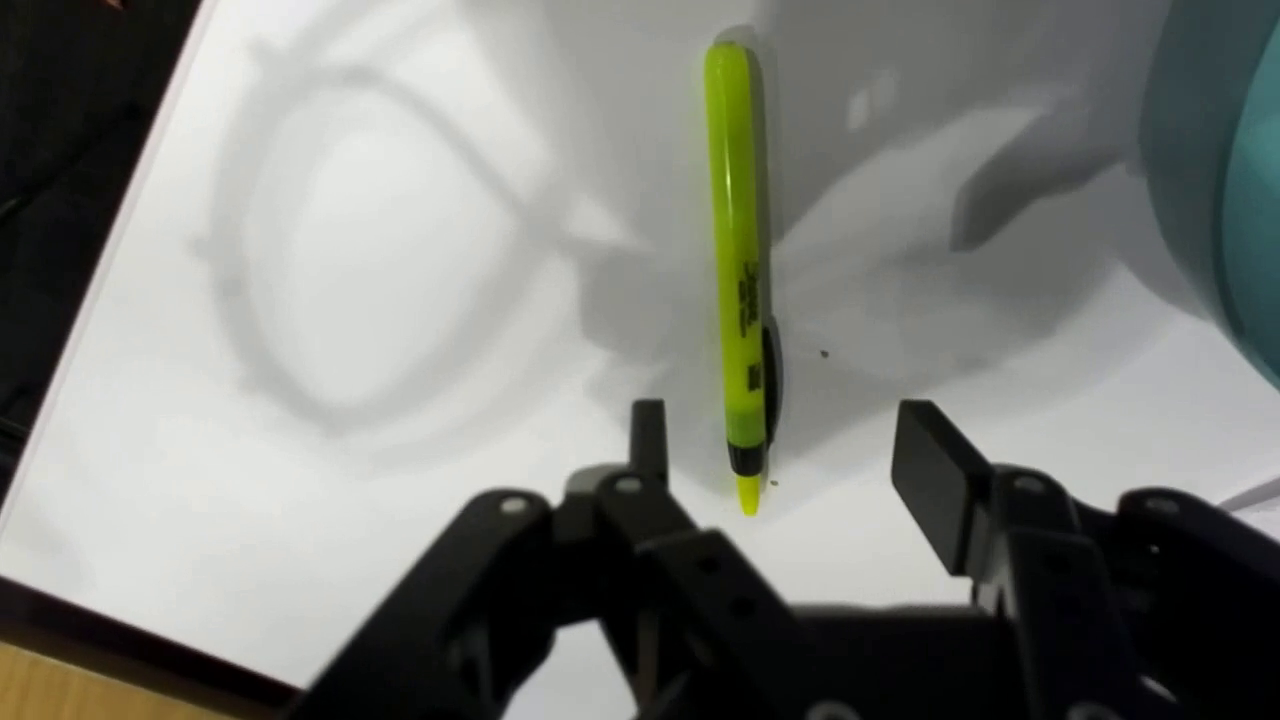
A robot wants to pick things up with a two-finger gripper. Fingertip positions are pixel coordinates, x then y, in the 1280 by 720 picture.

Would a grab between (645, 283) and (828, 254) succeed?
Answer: Yes

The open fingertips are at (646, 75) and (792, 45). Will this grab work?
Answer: No

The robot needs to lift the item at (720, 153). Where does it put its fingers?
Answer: [[681, 329], [802, 311]]

